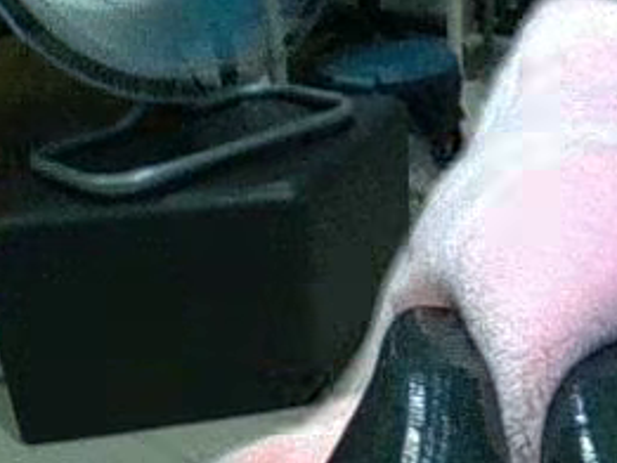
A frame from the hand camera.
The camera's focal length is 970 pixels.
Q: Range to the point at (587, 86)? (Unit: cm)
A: 13.2 cm
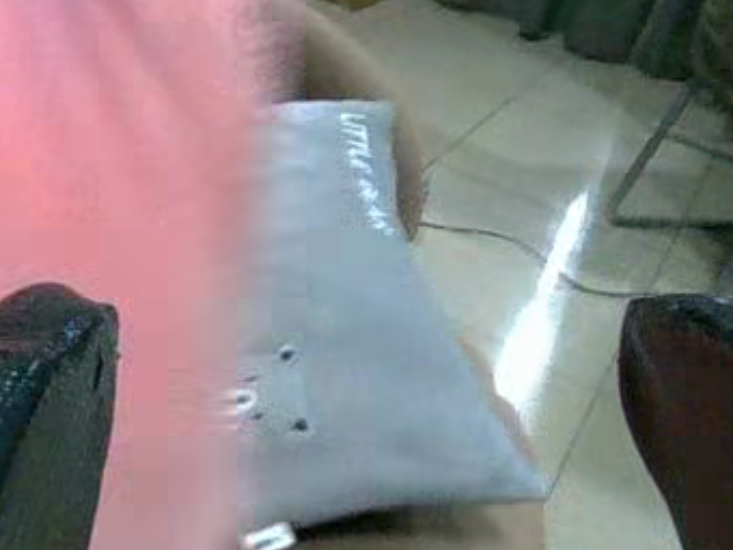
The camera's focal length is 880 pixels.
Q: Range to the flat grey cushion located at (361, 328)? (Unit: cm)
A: 59.3 cm
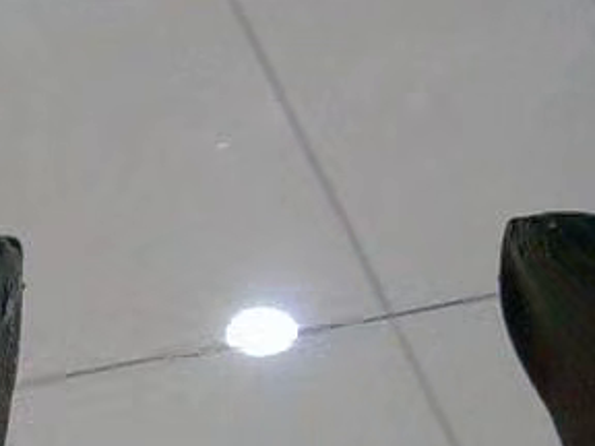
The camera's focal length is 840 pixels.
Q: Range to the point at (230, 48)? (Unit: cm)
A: 97.1 cm
